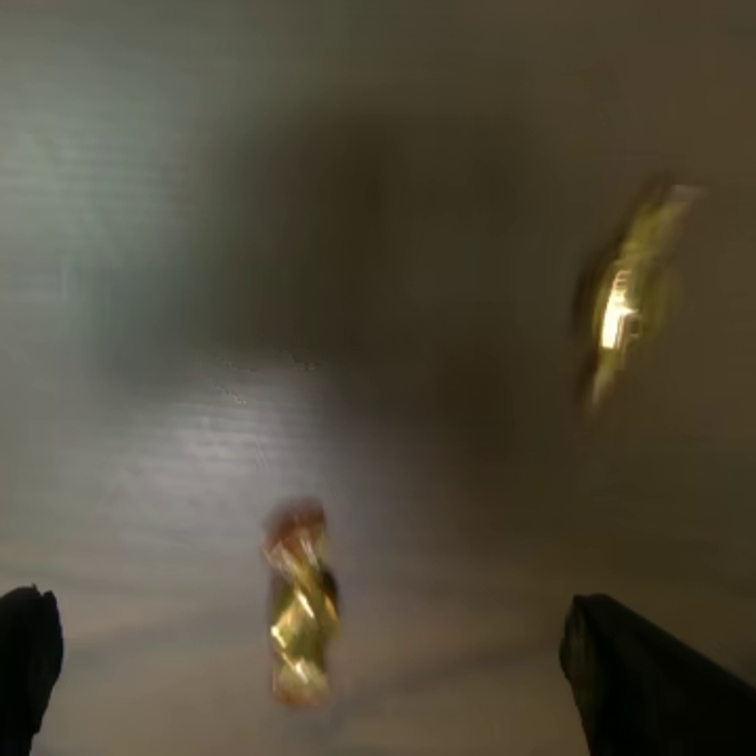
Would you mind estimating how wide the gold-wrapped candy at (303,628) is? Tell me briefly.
The true width of the gold-wrapped candy at (303,628) is 2 centimetres.
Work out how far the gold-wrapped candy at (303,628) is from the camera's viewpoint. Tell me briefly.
From where the picture was taken, the gold-wrapped candy at (303,628) is about 22 centimetres away.
